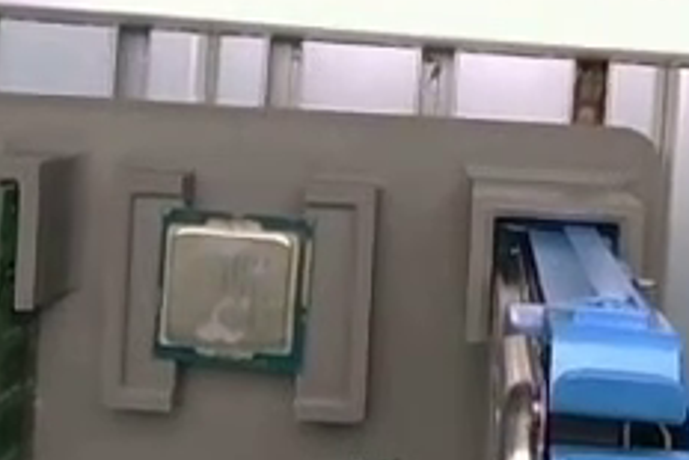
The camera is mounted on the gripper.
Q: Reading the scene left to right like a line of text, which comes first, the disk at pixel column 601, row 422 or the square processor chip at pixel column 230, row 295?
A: the square processor chip
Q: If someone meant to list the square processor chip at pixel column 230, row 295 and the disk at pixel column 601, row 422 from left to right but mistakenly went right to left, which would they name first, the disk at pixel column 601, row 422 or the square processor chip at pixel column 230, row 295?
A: the disk
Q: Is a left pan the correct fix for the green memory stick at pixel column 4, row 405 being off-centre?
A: yes
